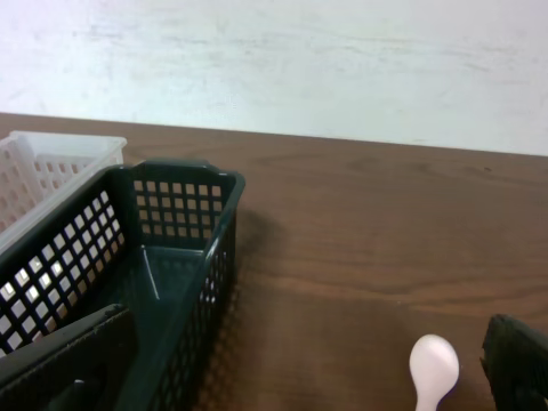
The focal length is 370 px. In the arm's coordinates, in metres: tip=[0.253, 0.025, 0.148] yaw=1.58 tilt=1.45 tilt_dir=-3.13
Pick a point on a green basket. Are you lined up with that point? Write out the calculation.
Green basket: at (117, 284)
Going straight down, the gripper lands: below the picture
Offset right in the picture: about -0.167 m
Offset up in the picture: about 0.171 m
Picture right, in the arm's axes = (cos(yaw), sin(yaw)) = (cos(1.58), sin(1.58)) = (-0.009, 1.000)
Picture up, in the arm's axes = (-sin(yaw), cos(yaw)) = (-1.000, -0.009)
Move = offset right * picture right + offset up * picture up = -0.167 * (-0.009, 1.000) + 0.171 * (-1.000, -0.009) = (-0.169, -0.169) m
New position = tip + move = (0.253, 0.025) + (-0.169, -0.169) = (0.084, -0.144) m
Distance to move = sqrt((-0.169)^2 + (-0.169)^2) = 0.239 m
Lined up (within 0.02 m)? 0.239 >= 0.02, so no
